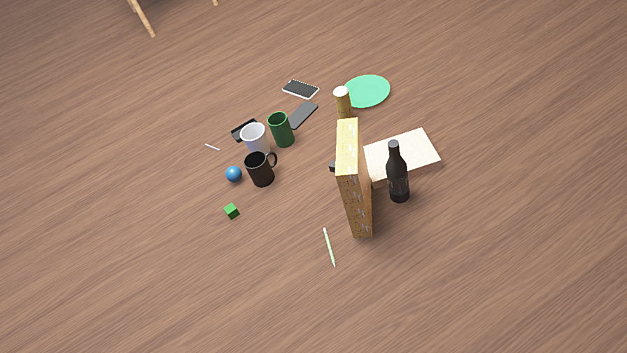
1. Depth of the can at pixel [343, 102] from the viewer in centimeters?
152 centimeters.
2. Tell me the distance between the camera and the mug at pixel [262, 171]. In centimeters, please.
143 centimeters.
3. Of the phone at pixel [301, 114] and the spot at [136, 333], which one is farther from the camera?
The phone at pixel [301, 114].
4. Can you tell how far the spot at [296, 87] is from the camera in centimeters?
178 centimeters.
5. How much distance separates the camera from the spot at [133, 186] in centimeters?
163 centimeters.
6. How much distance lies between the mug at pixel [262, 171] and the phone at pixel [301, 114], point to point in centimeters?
34 centimeters.
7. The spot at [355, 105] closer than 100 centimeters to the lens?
No.
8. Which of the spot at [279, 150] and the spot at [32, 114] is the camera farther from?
The spot at [32, 114].
